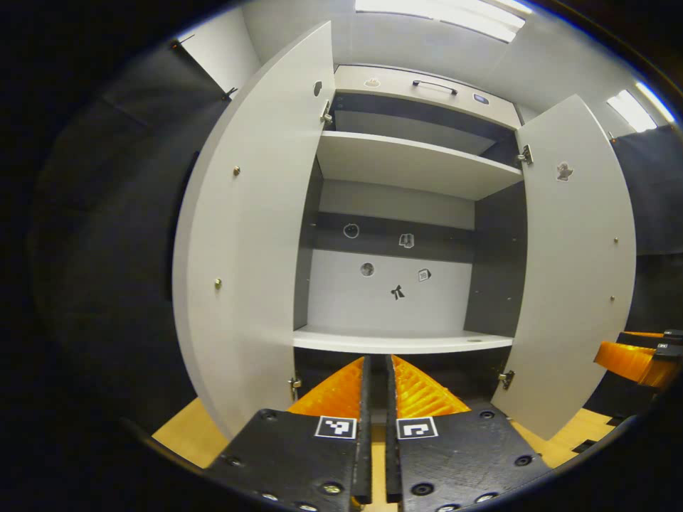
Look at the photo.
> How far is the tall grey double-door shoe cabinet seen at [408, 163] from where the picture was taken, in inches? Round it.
17 in or so.
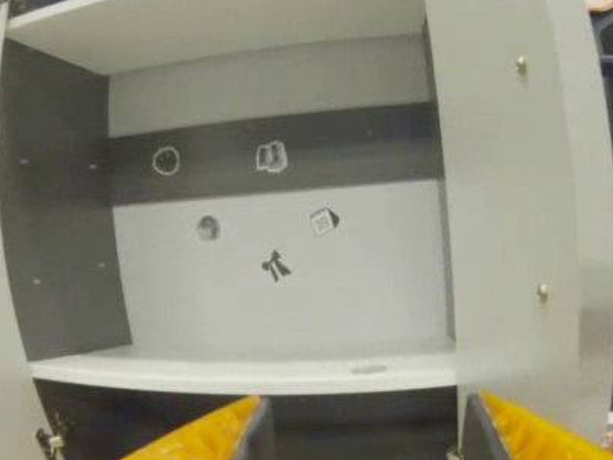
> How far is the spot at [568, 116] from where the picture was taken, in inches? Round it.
5 in or so.
